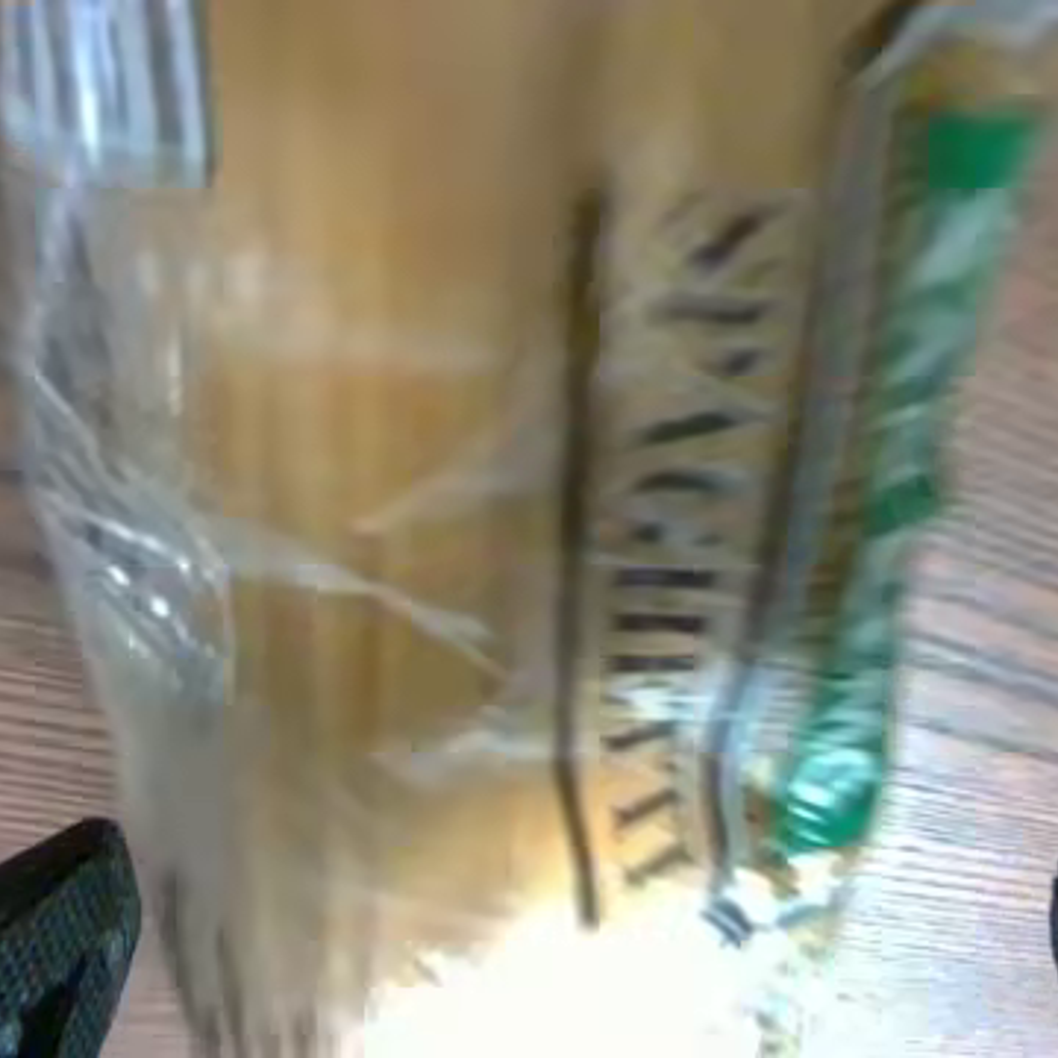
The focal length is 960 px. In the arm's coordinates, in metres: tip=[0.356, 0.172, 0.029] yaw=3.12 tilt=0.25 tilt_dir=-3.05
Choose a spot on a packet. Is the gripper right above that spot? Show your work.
Packet: at (539, 504)
Spot straight below the gripper: (526, 686)
Offset right in the image ~ 0.000 m
Offset up in the image ~ 0.029 m
Image right, in the arm's axes = (cos(yaw), sin(yaw)) = (cos(3.12), sin(3.12)) = (-1.000, 0.022)
Image up, in the arm's axes = (-sin(yaw), cos(yaw)) = (-0.022, -1.000)
Move = offset right * image right + offset up * image up = 0.000 * (-1.000, 0.022) + 0.029 * (-0.022, -1.000) = (-0.001, -0.029) m
Target = tip + move = (0.356, 0.172) + (-0.001, -0.029) = (0.355, 0.143) m
Length of the move = sqrt((-0.001)**2 + (-0.029)**2) = 0.029 m
Lined up (within 0.02 m)? 0.029 >= 0.02, so no
